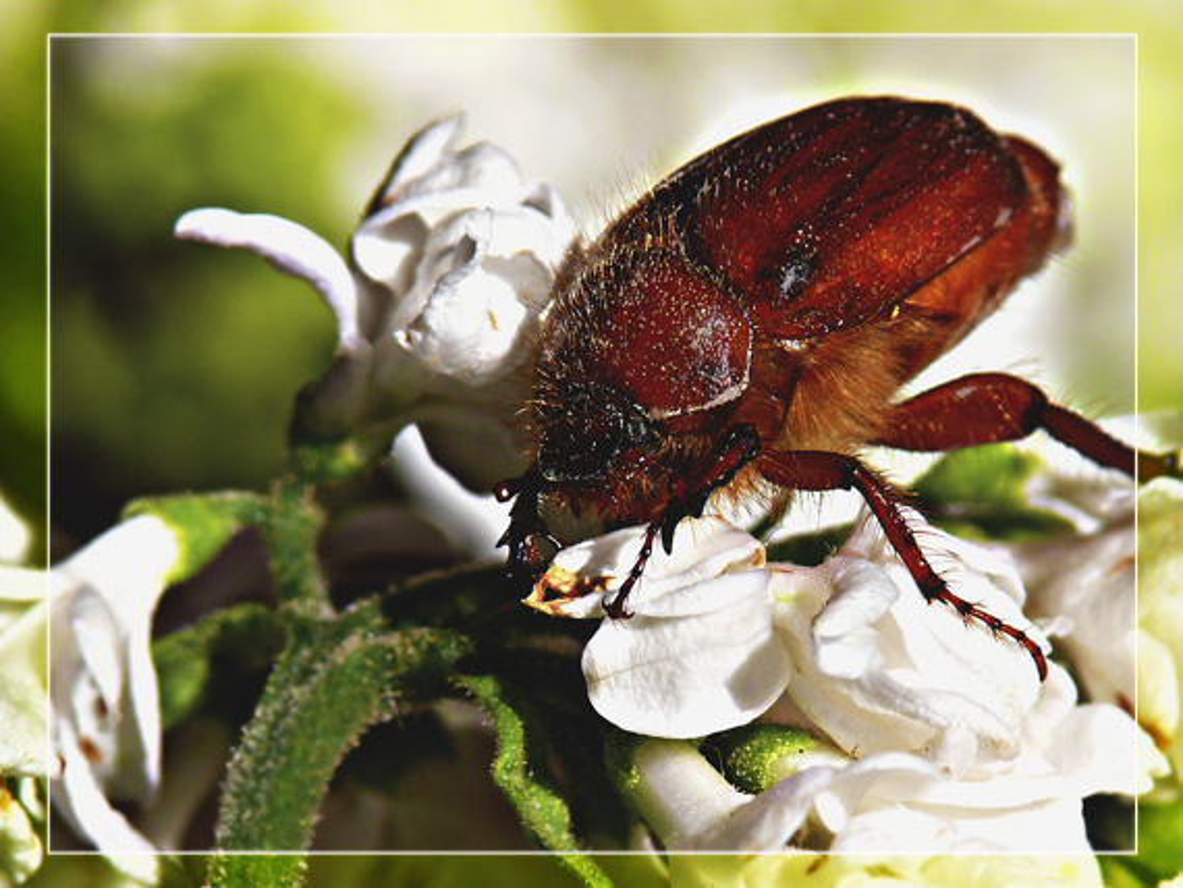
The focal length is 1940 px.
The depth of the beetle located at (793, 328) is 3 centimeters.
